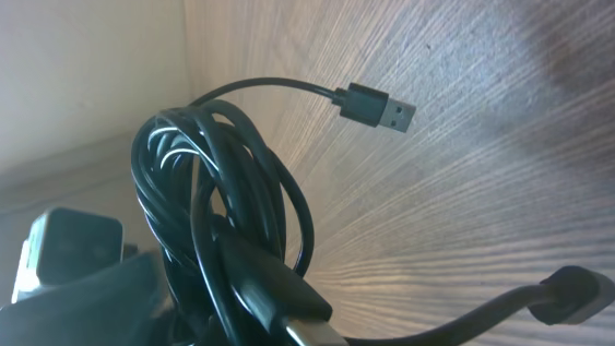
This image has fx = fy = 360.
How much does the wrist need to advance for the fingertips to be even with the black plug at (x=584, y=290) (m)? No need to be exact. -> 0.03 m.
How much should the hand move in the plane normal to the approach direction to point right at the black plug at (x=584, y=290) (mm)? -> Right by 121 mm and down by 28 mm.
